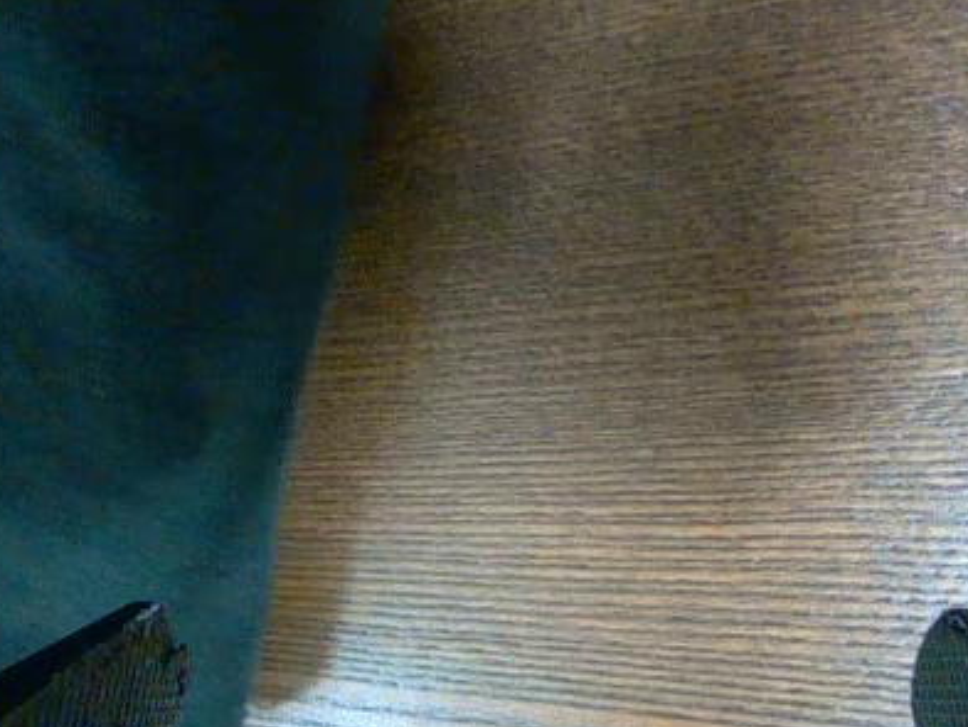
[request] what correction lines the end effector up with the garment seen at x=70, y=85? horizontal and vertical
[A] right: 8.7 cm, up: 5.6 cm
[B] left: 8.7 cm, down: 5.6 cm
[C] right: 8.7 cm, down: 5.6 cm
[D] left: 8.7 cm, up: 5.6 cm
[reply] D
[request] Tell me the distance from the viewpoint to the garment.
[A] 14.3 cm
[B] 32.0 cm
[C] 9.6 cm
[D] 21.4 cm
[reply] A
